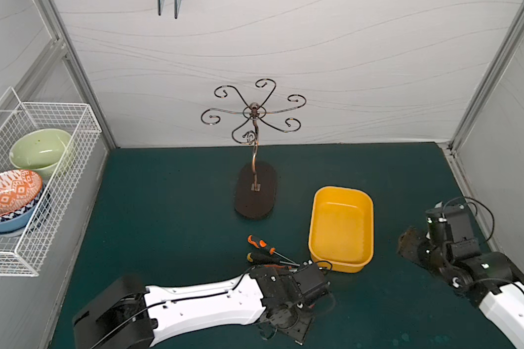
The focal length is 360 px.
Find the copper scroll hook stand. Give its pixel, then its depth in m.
(246, 132), 0.796 m
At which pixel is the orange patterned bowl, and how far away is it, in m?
(14, 189), 0.657 m
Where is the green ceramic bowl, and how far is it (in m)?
(41, 150), 0.750 m
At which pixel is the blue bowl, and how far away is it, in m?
(17, 220), 0.583 m
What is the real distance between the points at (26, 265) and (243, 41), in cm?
70.7
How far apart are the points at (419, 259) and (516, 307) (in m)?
0.22
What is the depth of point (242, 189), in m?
1.10
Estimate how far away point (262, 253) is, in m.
0.96
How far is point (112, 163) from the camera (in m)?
1.22
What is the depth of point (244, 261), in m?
0.95
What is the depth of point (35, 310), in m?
0.85
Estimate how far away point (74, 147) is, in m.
0.71
